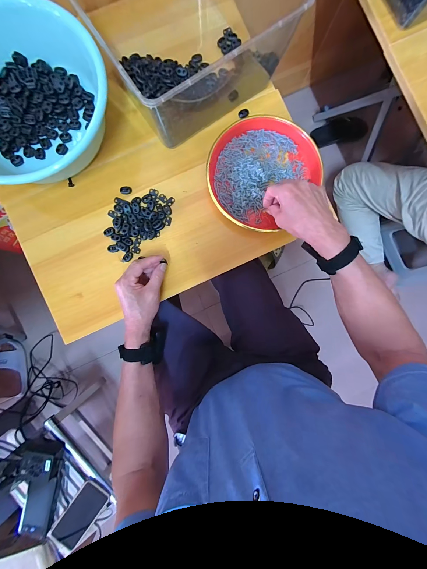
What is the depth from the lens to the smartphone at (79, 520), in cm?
60.8
